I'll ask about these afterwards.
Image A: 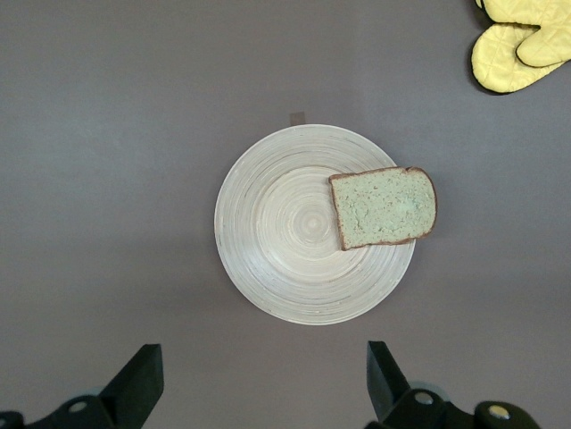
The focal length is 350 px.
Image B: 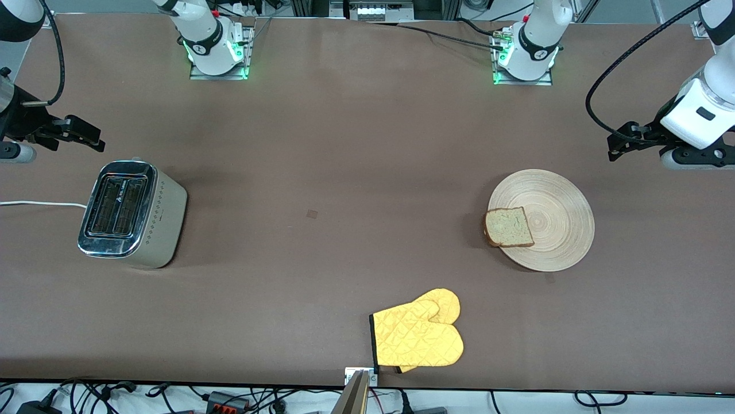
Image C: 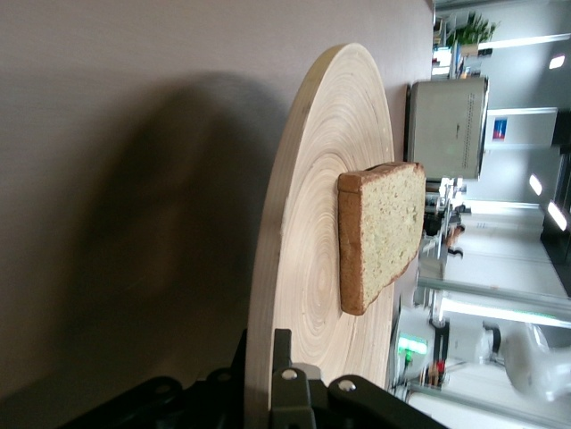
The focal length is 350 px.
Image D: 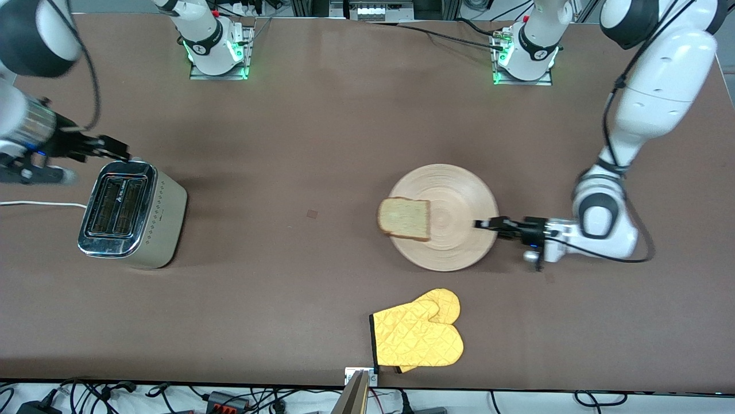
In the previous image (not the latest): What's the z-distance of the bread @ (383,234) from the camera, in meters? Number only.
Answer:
0.285
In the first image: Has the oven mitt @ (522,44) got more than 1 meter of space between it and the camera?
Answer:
No
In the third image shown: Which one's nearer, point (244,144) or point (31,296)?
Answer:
point (31,296)
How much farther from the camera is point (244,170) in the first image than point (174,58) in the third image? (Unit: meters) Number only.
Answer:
0.353
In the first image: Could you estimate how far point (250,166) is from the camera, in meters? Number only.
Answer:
0.516
